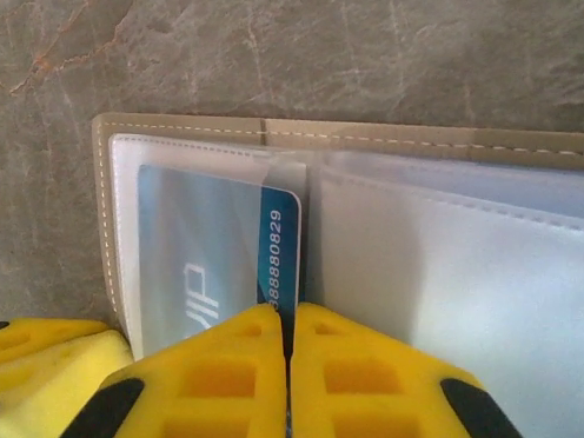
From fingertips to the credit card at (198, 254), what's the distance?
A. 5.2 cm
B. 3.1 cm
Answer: B
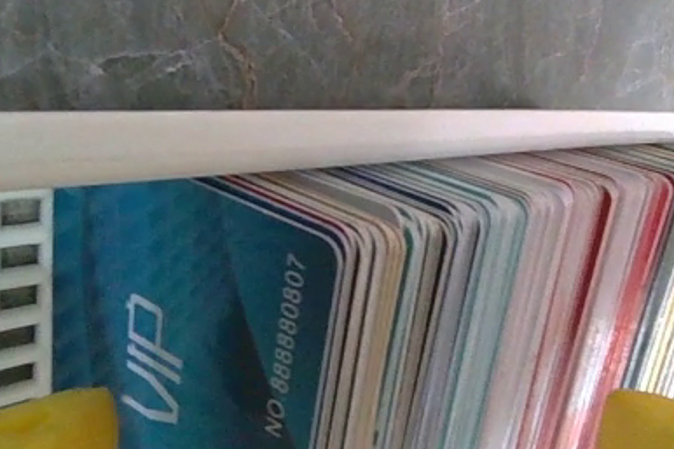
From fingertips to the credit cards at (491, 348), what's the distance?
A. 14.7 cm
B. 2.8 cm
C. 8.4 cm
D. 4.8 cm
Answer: B
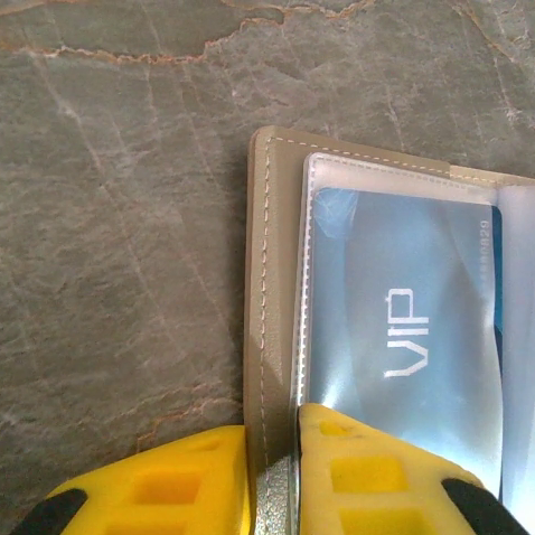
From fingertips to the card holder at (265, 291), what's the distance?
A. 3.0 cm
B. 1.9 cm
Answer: A
